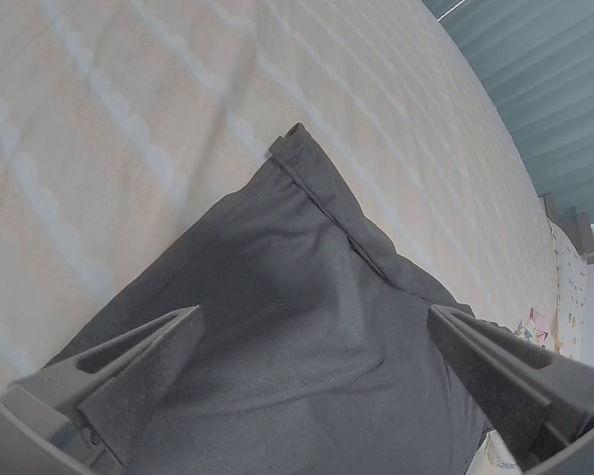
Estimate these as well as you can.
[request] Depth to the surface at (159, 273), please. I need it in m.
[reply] 0.137 m.
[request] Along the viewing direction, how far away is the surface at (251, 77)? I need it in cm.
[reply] 19.1 cm.
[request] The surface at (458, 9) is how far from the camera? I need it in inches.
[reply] 28.5 in.
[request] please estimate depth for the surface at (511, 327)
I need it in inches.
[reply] 16.6 in.
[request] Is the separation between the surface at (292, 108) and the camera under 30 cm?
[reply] Yep.
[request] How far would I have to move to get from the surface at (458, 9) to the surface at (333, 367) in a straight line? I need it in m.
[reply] 1.527 m.
